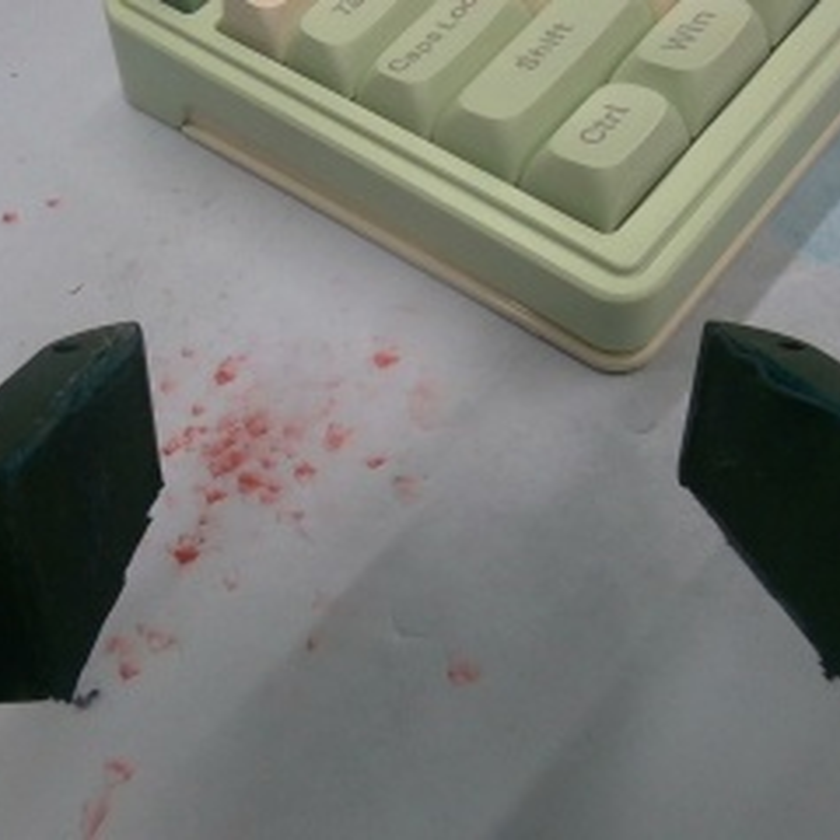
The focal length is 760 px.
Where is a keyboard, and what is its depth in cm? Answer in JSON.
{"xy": [558, 145], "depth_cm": 11.8}
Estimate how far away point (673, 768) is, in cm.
10.2
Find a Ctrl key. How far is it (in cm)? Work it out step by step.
Location: (614, 148)
Edges: (561, 207), (659, 98)
Apparent size = √((659 − 561)² + (207 − 98)²) = 147 px
Physical size ≈ 2.2 cm
Depth = focal length × physical size ÷ apparent size = 760 × 2.2 ÷ 147 = 11.4 cm
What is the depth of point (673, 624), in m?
0.111
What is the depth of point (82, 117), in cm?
19.9
